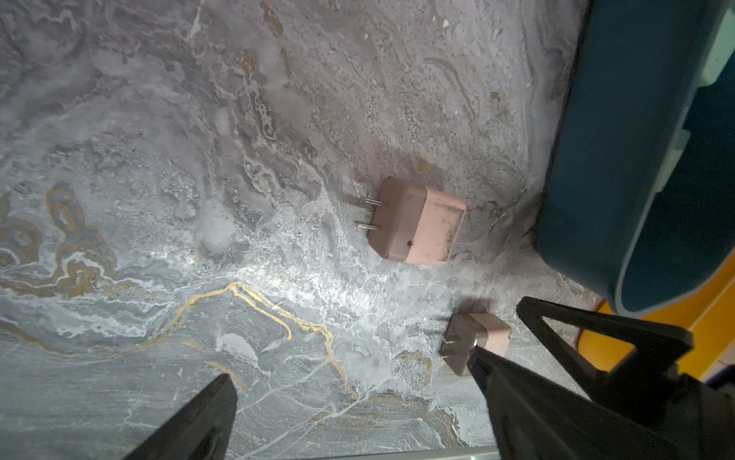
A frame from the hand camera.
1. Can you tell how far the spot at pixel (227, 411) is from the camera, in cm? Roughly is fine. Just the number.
9
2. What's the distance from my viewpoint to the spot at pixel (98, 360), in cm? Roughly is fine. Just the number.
13
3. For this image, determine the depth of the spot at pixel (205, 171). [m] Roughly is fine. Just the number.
0.12
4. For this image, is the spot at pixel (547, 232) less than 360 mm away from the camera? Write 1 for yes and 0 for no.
1
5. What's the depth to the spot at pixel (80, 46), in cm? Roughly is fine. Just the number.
9
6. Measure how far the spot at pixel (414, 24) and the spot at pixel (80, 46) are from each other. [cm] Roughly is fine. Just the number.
14
